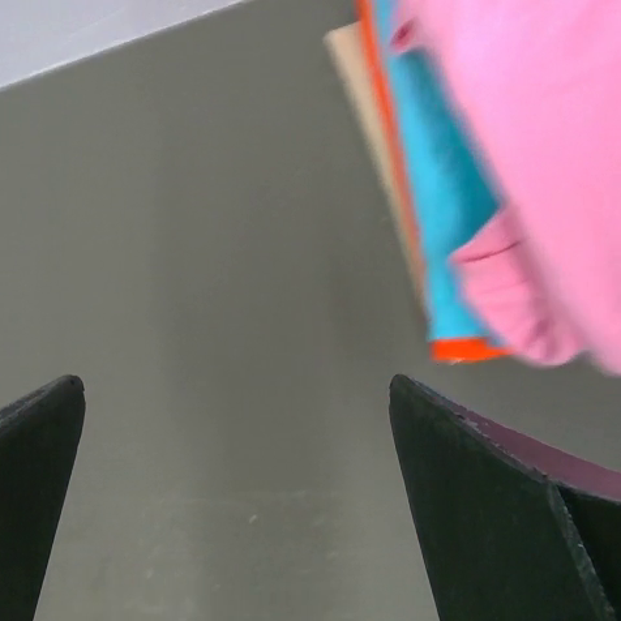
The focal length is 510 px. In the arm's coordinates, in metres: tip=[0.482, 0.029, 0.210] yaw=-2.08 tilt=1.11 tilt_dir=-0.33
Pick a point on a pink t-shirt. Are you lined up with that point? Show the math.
Pink t-shirt: pixel (562, 171)
Where the gripper would land if lowered vertically: (339, 407)
Gap right in the picture ≈ 0.107 m
Gap up in the picture ≈ 0.084 m
Picture right, in the arm's axes = (cos(yaw), sin(yaw)) = (cos(-2.08), sin(-2.08)) = (-0.487, -0.873)
Picture up, in the arm's axes = (-sin(yaw), cos(yaw)) = (0.873, -0.487)
Move = gap right * picture right + gap up * picture up = 0.107 * (-0.487, -0.873) + 0.084 * (0.873, -0.487) = (0.021, -0.134) m
Target = tip + move = (0.482, 0.029) + (0.021, -0.134) = (0.503, -0.105) m
Length of the move = sqrt(0.021^2 + (-0.134)^2) = 0.136 m
Lined up (within 0.02 m)? 0.136 >= 0.02, so no
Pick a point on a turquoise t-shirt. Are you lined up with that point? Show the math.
Turquoise t-shirt: pixel (444, 196)
Where the gripper would land if lowered vertically: (339, 407)
Gap right in the picture ≈ 0.067 m
Gap up in the picture ≈ 0.102 m
Picture right, in the arm's axes = (cos(yaw), sin(yaw)) = (cos(-2.08), sin(-2.08)) = (-0.487, -0.873)
Picture up, in the arm's axes = (-sin(yaw), cos(yaw)) = (0.873, -0.487)
Move = gap right * picture right + gap up * picture up = 0.067 * (-0.487, -0.873) + 0.102 * (0.873, -0.487) = (0.056, -0.108) m
Target = tip + move = (0.482, 0.029) + (0.056, -0.108) = (0.538, -0.079) m
Length of the move = sqrt(0.056^2 + (-0.108)^2) = 0.122 m
Lined up (within 0.02 m)? 0.122 >= 0.02, so no
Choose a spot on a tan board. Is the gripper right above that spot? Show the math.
Tan board: pixel (367, 118)
Where the gripper would land if lowered vertically: (339, 407)
Gap right in the picture ≈ 0.027 m
Gap up in the picture ≈ 0.183 m
Picture right, in the arm's axes = (cos(yaw), sin(yaw)) = (cos(-2.08), sin(-2.08)) = (-0.487, -0.873)
Picture up, in the arm's axes = (-sin(yaw), cos(yaw)) = (0.873, -0.487)
Move = gap right * picture right + gap up * picture up = 0.027 * (-0.487, -0.873) + 0.183 * (0.873, -0.487) = (0.147, -0.113) m
Target = tip + move = (0.482, 0.029) + (0.147, -0.113) = (0.629, -0.084) m
Length of the move = sqrt(0.147^2 + (-0.113)^2) = 0.185 m
Lined up (within 0.02 m)? 0.185 >= 0.02, so no
